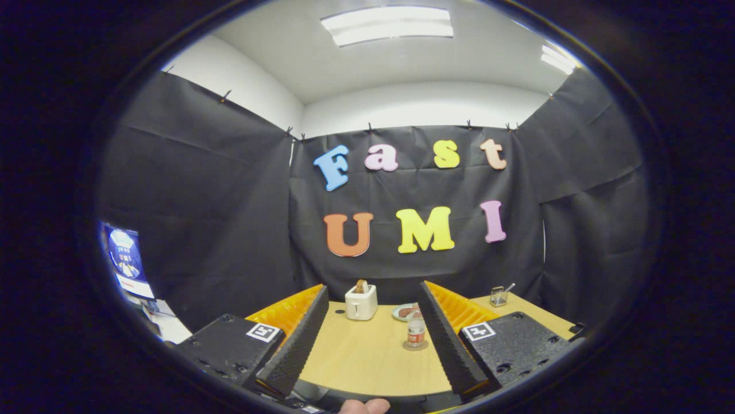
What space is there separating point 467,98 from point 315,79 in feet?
6.46

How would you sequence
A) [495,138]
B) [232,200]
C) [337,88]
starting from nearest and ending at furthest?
[232,200]
[495,138]
[337,88]

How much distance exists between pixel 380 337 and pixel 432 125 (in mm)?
1636

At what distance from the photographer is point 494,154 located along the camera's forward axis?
112.5 cm

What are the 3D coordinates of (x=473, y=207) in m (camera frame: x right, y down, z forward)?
(0.657, -0.010, 1.081)

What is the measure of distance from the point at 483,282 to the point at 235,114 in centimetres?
195.2

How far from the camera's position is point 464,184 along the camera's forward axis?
1.13 meters

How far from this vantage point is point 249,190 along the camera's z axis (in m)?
0.88

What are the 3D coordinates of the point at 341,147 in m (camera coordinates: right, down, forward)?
(-0.238, -0.534, 1.315)

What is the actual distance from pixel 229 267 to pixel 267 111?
183.1 cm

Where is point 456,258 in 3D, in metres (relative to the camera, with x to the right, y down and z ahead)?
(0.514, 0.349, 1.021)

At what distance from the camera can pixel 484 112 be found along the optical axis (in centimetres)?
156.4

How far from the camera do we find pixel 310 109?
208.4cm

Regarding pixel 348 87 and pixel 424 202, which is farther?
pixel 348 87

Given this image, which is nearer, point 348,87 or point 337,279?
point 337,279

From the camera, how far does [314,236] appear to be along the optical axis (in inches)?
45.86

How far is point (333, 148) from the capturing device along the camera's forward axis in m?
1.32

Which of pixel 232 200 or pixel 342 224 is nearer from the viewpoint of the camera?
pixel 232 200

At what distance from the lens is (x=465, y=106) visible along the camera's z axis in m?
1.63

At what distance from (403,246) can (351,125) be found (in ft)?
5.23

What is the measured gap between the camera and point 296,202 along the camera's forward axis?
1.20 m

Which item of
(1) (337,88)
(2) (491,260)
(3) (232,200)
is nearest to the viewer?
(3) (232,200)

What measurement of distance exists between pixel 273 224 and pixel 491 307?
4.567 feet
